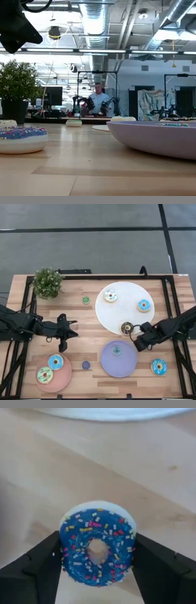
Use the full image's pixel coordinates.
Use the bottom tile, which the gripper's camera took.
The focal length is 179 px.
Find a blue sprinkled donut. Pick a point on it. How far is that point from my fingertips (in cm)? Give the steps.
Where the fingertips would meet: pixel (95, 538), depth: about 10.9 cm
Blue sprinkled donut: pixel (97, 550), depth: about 9.2 cm
Forward = object depth - fingertip depth = 9.2 - 10.9 = -1.7 cm
Right of the fingertips: about -0.1 cm
Down from the fingertips: about 0.3 cm
Straight-line distance = sqrt(forward^2 + right^2 + down^2) = sqrt((-1.7)^2 + (-0.1)^2 + 0.3^2) = 1.7 cm
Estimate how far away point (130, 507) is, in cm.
13.2
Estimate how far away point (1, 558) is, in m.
0.161
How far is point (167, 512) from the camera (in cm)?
13.0
